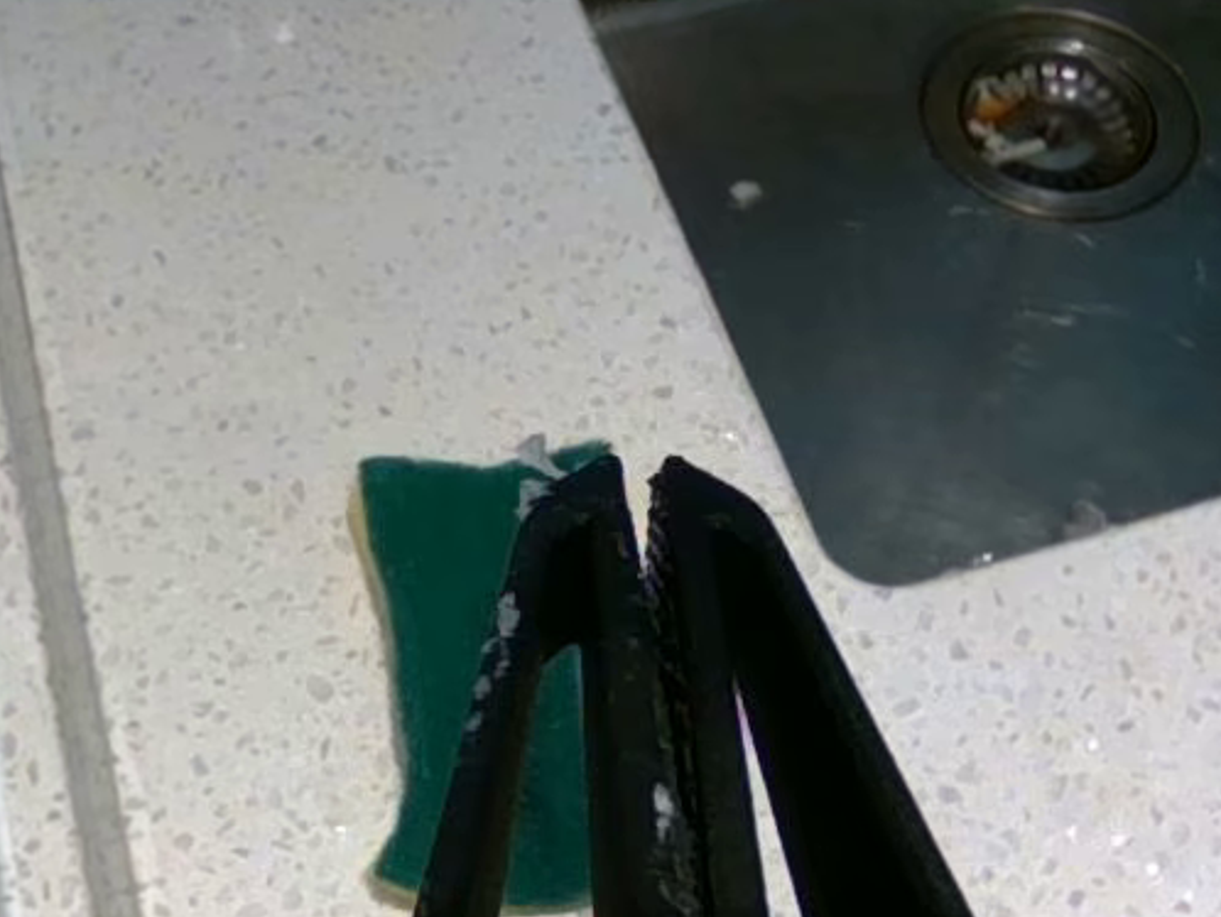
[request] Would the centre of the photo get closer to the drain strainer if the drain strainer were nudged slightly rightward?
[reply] No.
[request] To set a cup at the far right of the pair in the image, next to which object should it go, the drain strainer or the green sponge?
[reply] The drain strainer.
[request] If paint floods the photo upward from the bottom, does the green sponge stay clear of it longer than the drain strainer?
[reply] No.
